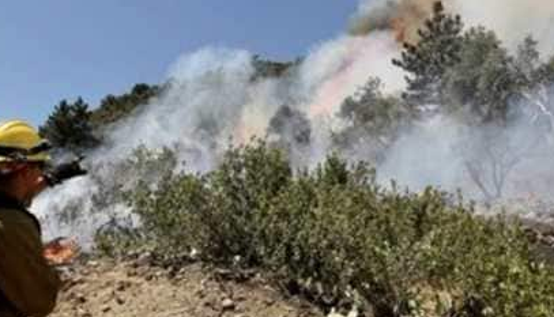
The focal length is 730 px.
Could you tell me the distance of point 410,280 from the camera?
5581 millimetres

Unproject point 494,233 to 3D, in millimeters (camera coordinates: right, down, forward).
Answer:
(2047, 704, 6920)

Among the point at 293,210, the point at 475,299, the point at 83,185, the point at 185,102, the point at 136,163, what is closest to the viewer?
the point at 475,299

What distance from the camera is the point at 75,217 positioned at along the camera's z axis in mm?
18628

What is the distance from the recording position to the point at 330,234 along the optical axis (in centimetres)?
593

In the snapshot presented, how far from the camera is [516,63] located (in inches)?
1292

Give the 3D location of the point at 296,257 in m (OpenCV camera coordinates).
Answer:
(0.16, 0.82, 6.07)

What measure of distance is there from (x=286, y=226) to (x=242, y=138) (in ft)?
132

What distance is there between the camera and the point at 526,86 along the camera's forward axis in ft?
106

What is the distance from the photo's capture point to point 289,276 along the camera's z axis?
6.05 metres

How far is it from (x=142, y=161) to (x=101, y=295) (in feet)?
15.0

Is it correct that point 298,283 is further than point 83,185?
No

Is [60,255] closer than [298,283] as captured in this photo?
No

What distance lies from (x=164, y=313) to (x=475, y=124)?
28.5 meters

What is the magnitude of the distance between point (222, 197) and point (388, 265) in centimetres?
199

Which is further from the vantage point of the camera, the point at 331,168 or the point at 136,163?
the point at 136,163

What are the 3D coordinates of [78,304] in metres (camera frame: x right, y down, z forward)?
(-1.59, 1.17, 5.83)

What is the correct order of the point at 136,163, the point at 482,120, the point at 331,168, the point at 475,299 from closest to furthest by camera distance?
1. the point at 475,299
2. the point at 331,168
3. the point at 136,163
4. the point at 482,120

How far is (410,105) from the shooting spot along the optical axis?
3810 cm

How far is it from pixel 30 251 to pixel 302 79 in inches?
2138

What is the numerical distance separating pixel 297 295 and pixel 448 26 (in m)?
34.7

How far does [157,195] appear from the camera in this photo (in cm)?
754

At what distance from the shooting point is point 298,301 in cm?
576
